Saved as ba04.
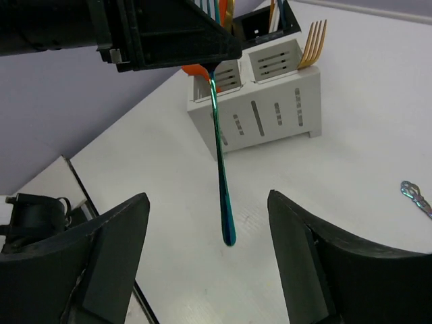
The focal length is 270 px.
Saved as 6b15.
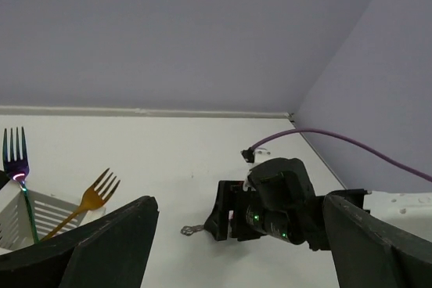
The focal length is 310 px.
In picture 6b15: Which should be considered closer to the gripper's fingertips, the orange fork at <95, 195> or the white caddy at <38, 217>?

orange fork

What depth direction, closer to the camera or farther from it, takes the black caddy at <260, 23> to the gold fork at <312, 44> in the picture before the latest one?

closer

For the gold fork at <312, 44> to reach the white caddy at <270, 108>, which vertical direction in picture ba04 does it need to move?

down

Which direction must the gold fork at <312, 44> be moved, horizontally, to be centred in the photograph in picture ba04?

left

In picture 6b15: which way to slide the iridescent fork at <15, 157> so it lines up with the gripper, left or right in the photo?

right

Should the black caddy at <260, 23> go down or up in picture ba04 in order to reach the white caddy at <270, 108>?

down

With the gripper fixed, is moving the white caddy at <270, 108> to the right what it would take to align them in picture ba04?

Nope.

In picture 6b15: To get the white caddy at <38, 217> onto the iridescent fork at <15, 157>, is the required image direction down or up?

up

